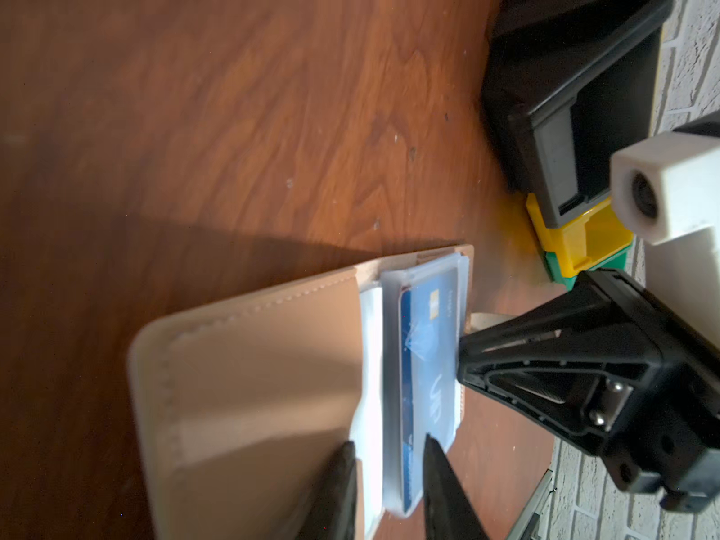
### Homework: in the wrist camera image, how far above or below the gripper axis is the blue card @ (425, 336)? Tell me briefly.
1.2 centimetres up.

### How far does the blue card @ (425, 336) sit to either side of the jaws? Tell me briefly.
1.6 centimetres to the right, more or less.

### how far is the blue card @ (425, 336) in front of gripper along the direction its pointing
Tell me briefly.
Still 4.1 centimetres.

